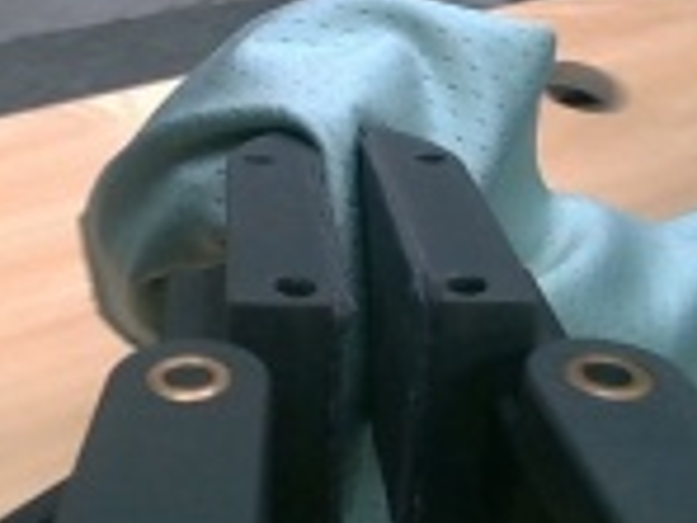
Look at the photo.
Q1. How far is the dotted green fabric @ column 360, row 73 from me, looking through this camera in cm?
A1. About 11.7 cm.

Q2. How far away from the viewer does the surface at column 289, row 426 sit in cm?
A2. About 8.2 cm.

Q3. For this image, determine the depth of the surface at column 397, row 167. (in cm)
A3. About 10.1 cm.

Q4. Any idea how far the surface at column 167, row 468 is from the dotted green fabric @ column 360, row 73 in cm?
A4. About 6.5 cm.

